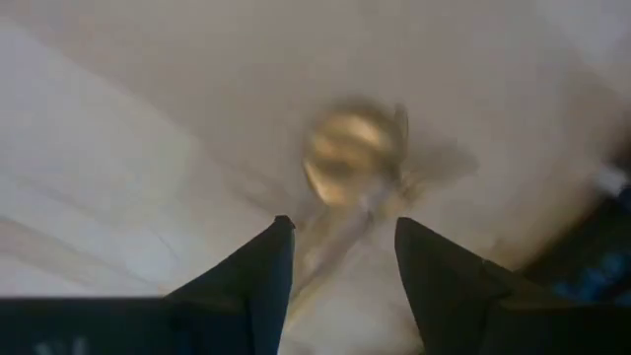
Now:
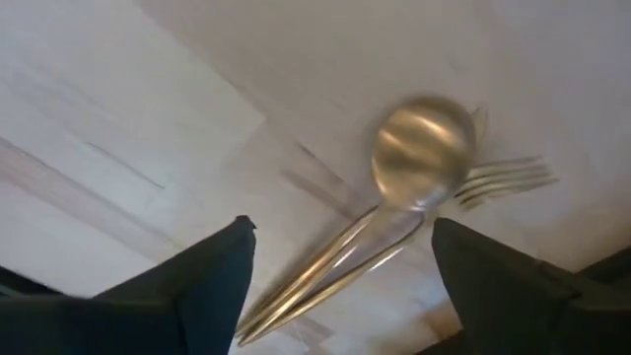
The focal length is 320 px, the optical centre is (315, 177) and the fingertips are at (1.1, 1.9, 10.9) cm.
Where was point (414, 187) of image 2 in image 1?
[354, 189]
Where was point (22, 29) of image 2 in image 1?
out of view
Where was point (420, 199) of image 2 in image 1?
[360, 197]
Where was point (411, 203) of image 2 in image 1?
[353, 202]
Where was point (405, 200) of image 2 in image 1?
[347, 200]
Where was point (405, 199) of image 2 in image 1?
[346, 199]
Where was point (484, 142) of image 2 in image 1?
[410, 136]
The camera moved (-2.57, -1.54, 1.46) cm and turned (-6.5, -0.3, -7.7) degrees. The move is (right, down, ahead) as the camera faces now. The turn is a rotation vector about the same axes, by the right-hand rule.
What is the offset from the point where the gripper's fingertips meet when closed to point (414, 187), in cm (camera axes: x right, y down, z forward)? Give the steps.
In image 1: (354, 189)
Lens distortion: small
With the camera's turn undone = (354, 189) rotated by (6.5, 0.3, 7.7) degrees = (356, 158)
Shift in x = 356 - 414 = -58 px
Pixels from centre = 356 - 315 = 41 px
Depth = (focal length * move right - pixels from centre * move ahead) / shift = (320 * (-2.57) - 41 * 1.46) / (-58) = (-822.4 - 59.86) / (-58) = -882.26 / (-58) = 15.2 cm
Right of the camera = (x - centre x) * depth / focal length = (414 - 315) * 15.2 / 320 = 4.7 cm
Down from the camera = (y - centre y) * depth / focal length = (187 - 177) * 15.2 / 320 = 0.5 cm
Offset = (right, down, depth) - fingertips = (4.7, 0.5, 15.2) - (1.1, 1.9, 10.9) = (3.6, -1.4, 4.3) cm
Between the fingers? no
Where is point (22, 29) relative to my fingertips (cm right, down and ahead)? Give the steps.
In image 1: out of view, so can't triangulate
Depth by eye ≈ 12.4 cm
Right of the camera ≈ -11.5 cm
Down from the camera ≈ -5.8 cm
Offset = (right, down, depth) - fingertips = (-11.5, -5.8, 12.4) - (1.1, 1.9, 10.9) = (-12.6, -7.7, 1.5) cm
Between the fingers? no
